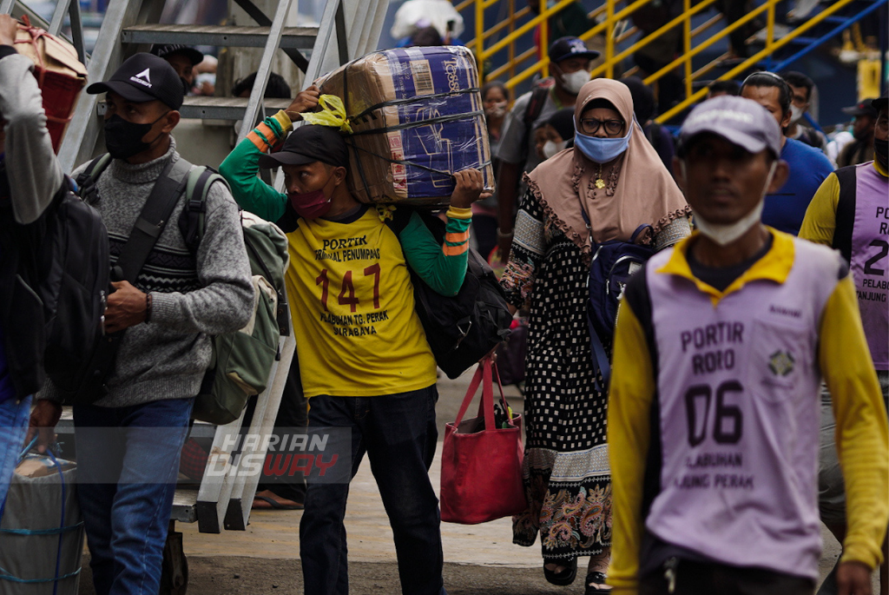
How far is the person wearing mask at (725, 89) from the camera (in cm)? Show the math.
Edges: (708, 90), (739, 86)
Real span ≈ 22.7 cm
Span in pixels = √((739 − 708)² + (90 − 86)²) = 31 px
Focal length ≈ 2230 px
Distance = focal length × real span / span in pixels = 2230 × 22.7 / 31 = 1632.9 cm
